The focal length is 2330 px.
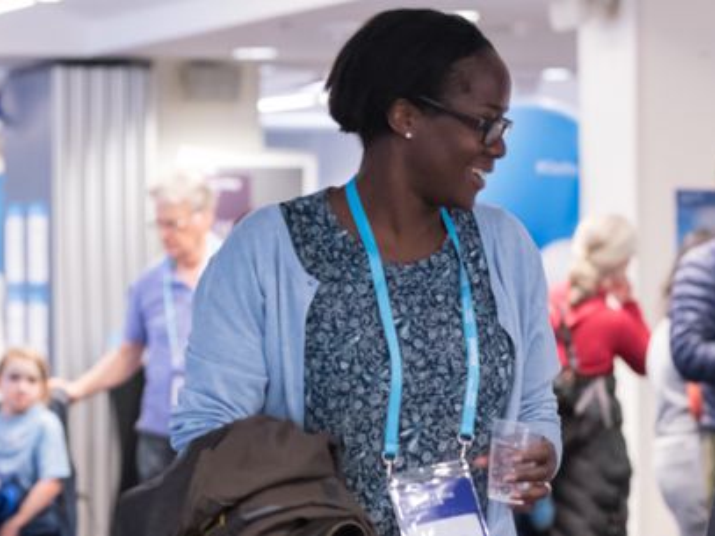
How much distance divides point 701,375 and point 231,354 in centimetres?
257

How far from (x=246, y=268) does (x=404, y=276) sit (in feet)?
0.58

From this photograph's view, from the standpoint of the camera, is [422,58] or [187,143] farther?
[187,143]

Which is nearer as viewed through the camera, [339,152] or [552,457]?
[552,457]

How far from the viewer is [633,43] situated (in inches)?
343

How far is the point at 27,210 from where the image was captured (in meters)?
13.2

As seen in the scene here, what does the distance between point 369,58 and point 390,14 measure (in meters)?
0.05

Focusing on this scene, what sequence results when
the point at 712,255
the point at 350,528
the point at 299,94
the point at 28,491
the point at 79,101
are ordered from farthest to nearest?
the point at 299,94
the point at 79,101
the point at 28,491
the point at 712,255
the point at 350,528

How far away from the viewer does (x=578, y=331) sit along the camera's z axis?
19.1 feet

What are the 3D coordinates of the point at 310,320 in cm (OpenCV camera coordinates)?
(-5, 6, 259)

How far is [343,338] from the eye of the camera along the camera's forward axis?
2590mm

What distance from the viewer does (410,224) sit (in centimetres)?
265

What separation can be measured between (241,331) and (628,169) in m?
6.28

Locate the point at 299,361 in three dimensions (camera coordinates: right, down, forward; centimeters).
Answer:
(-6, 10, 260)

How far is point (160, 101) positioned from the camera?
12.9 metres

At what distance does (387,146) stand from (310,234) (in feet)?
0.45

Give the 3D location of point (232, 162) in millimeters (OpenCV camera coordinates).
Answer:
(-704, -595, 13143)

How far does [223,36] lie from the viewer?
11533 millimetres

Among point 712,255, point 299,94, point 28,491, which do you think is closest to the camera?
point 712,255

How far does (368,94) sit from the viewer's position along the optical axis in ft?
8.69

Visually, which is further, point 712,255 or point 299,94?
point 299,94

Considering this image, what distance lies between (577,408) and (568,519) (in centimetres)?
27

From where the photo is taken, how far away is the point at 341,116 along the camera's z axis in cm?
270
